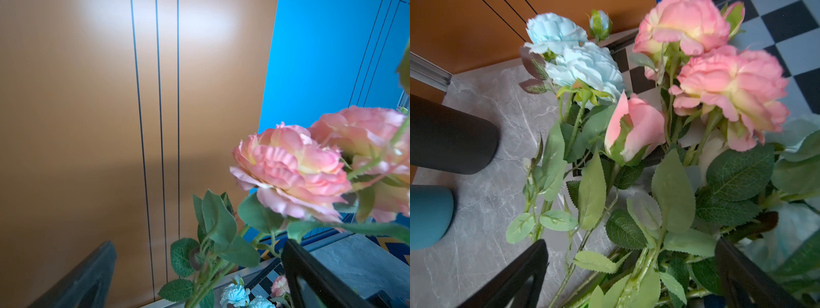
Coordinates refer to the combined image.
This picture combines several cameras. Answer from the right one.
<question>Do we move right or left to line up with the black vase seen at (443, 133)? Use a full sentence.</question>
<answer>For alignment with the black vase seen at (443, 133), the direction of travel is left.</answer>
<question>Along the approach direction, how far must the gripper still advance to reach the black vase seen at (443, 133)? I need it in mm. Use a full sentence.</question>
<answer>The forward offset of the black vase seen at (443, 133) from the gripper's fingertips along the gripper's pointing direction is 165 mm.</answer>
